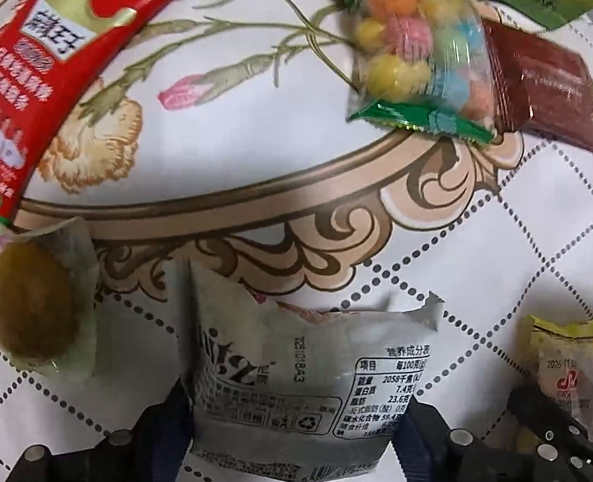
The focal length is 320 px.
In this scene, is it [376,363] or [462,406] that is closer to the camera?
[376,363]

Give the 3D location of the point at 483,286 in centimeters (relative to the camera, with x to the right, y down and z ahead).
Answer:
(9.2, 1.9, 13.8)

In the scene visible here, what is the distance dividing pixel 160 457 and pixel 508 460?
0.307 ft

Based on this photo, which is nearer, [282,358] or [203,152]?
[282,358]

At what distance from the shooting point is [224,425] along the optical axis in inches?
3.30

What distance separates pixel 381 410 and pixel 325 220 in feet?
0.244

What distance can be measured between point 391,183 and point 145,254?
0.345 feet

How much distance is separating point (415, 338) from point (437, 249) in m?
0.067

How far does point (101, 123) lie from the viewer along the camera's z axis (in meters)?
0.112

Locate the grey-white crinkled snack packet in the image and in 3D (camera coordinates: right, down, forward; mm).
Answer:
(302,389), at (2, 39, 79)

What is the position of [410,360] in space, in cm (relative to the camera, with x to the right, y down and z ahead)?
(3.2, 3.2, 8.1)

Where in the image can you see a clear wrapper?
(32,311)

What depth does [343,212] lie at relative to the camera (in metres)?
0.129

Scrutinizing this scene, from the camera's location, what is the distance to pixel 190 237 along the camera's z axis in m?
0.119

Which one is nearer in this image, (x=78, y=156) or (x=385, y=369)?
(x=385, y=369)

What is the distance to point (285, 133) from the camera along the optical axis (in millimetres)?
126

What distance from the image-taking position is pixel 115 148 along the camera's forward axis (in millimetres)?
114

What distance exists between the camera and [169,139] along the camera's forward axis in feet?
0.386

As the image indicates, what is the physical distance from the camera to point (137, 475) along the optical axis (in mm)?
54
